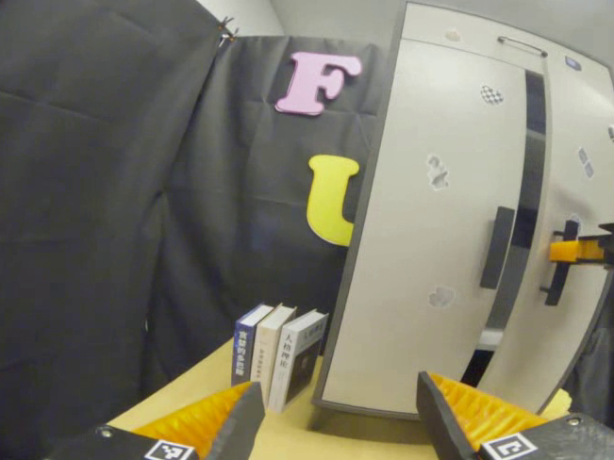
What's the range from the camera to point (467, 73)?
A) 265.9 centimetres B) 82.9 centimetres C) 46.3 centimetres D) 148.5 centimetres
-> C
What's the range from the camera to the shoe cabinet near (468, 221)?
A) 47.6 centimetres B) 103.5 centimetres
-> A
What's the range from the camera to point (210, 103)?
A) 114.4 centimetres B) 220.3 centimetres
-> A
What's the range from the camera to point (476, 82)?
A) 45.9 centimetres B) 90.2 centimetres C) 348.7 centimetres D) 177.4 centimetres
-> A
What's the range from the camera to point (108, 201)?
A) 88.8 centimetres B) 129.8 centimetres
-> A
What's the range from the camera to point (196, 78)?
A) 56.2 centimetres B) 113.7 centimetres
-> B
